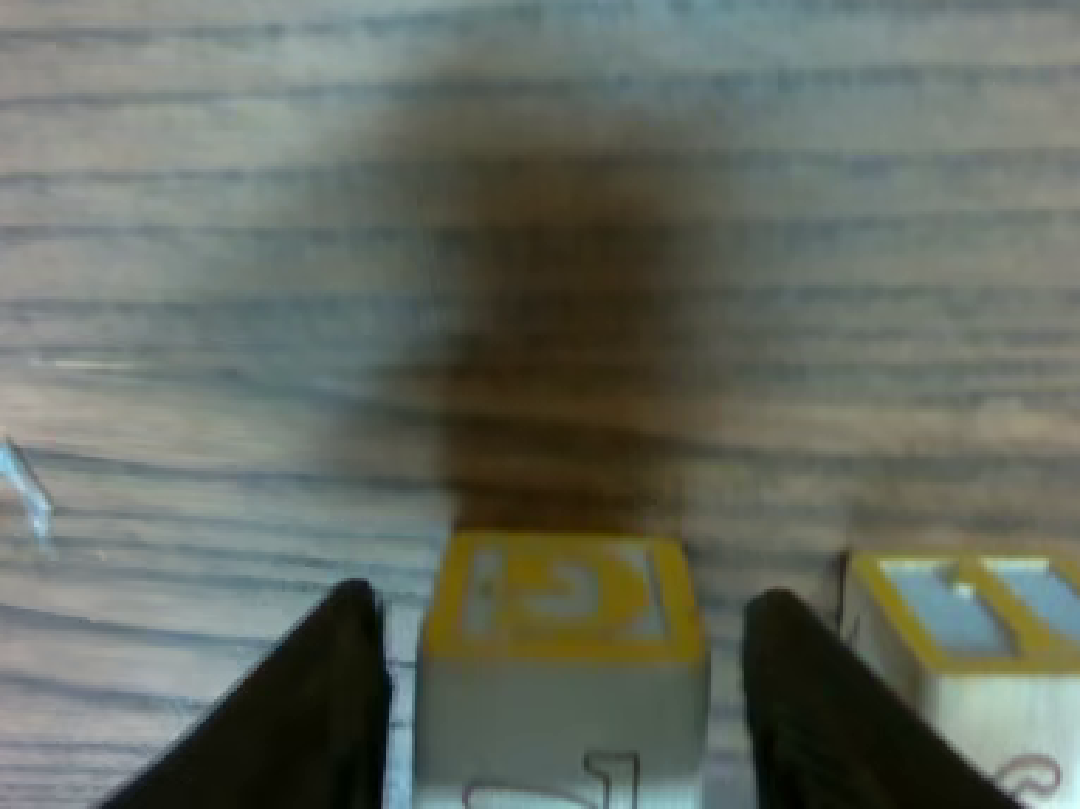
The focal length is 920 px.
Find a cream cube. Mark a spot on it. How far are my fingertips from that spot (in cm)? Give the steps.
Where the fingertips would meet: pixel (587, 632), depth ≈ 9.5 cm
Cream cube: pixel (562, 666), depth ≈ 8.2 cm
Ahead = object depth - fingertip depth = 8.2 - 9.5 = -1.3 cm
Right of the fingertips ≈ -0.2 cm
Down from the fingertips ≈ -0.2 cm
Total distance = sqrt(ahead^2 + right^2 + down^2) = sqrt((-1.3)^2 + (-0.2)^2 + (-0.2)^2) = 1.3 cm
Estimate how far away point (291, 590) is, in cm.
11.9
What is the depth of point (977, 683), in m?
0.090
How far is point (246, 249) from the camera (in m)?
0.112
